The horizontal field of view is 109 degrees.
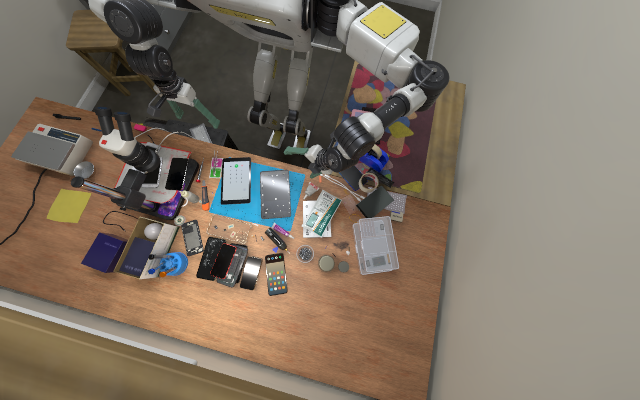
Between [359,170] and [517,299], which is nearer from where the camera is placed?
[517,299]

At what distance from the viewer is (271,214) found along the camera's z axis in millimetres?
952

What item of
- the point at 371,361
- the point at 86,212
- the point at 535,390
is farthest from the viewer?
the point at 86,212

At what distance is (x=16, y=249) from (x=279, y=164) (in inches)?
42.04

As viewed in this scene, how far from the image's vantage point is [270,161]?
101.6 centimetres

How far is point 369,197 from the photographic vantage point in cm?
97.6

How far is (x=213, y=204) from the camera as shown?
957 mm

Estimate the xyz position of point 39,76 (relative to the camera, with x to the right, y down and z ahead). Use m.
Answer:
(-1.877, -0.827, 1.534)

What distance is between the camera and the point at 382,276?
90.9cm

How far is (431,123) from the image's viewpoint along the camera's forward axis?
1090 millimetres

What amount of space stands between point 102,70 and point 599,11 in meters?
2.588

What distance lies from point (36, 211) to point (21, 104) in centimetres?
117.0

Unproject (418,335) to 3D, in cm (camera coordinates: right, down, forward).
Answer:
(36.9, 50.8, 86.0)

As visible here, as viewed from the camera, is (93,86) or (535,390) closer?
(535,390)

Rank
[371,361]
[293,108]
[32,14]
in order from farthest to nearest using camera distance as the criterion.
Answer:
1. [32,14]
2. [293,108]
3. [371,361]

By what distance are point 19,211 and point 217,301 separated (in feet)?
2.943

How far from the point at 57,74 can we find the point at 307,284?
2.299m

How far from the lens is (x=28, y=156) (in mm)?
912

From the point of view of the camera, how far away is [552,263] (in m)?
0.539

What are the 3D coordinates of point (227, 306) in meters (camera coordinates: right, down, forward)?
(-0.349, 0.402, 0.864)

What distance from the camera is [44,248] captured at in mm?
896

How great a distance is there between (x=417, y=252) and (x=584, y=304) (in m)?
0.496

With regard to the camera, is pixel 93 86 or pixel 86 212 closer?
pixel 86 212
